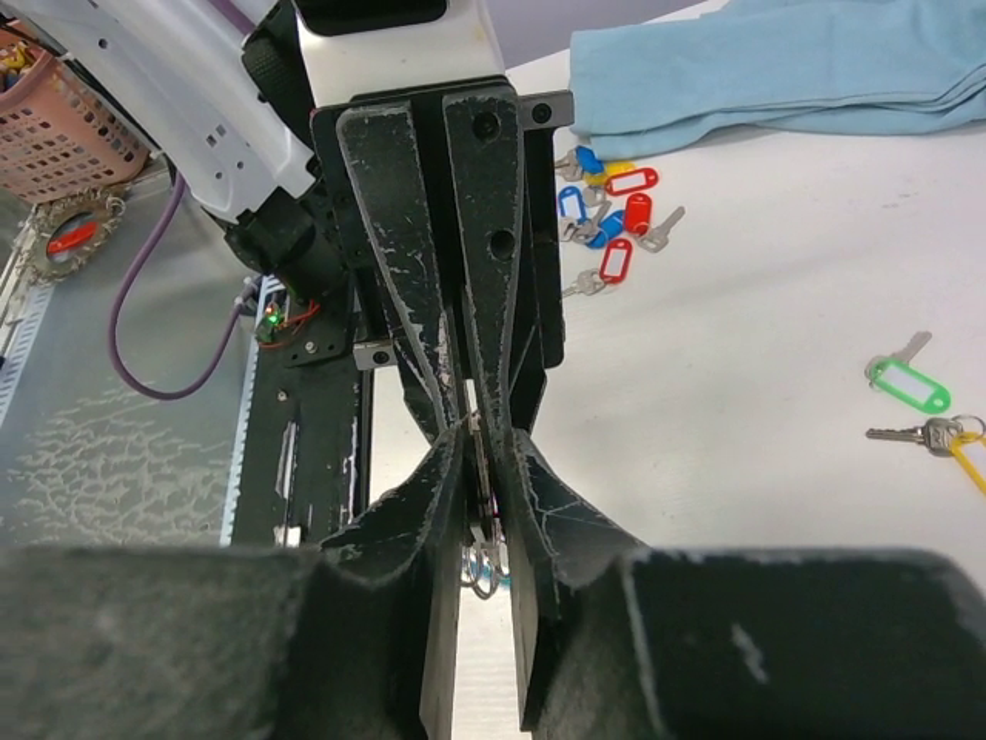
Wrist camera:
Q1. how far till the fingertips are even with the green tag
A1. 6.6 inches

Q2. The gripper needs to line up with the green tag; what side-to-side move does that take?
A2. 10.8 inches right

